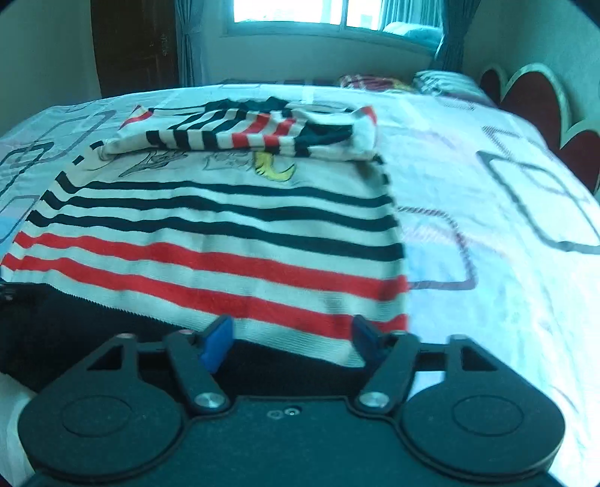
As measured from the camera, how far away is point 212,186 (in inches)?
11.44

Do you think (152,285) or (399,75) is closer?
(152,285)

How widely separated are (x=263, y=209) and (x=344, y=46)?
203.2cm

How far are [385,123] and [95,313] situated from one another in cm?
51.8

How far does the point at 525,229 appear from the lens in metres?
0.269

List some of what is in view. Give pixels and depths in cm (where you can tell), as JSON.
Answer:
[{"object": "window", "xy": [330, 14]}, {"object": "red scalloped headboard", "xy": [532, 97]}, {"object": "dark door", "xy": [131, 45], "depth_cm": 151.2}]

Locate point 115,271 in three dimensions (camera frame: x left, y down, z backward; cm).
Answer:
(15.1, 1.4, -20.1)

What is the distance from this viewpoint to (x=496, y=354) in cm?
16.5

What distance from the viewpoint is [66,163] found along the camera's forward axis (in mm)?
365

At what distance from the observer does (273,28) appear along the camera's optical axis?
1.532 meters

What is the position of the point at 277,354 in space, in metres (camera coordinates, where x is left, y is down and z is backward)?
(0.011, 0.062, -0.166)

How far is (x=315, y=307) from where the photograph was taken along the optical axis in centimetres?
19.1

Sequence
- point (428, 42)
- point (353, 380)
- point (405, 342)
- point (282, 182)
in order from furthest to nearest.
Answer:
1. point (428, 42)
2. point (282, 182)
3. point (353, 380)
4. point (405, 342)

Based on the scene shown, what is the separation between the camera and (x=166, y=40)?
60.43 inches

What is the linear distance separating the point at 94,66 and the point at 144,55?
0.570 metres

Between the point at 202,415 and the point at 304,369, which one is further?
the point at 304,369

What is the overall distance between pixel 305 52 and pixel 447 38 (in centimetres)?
109.1

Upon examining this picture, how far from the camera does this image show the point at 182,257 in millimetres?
213
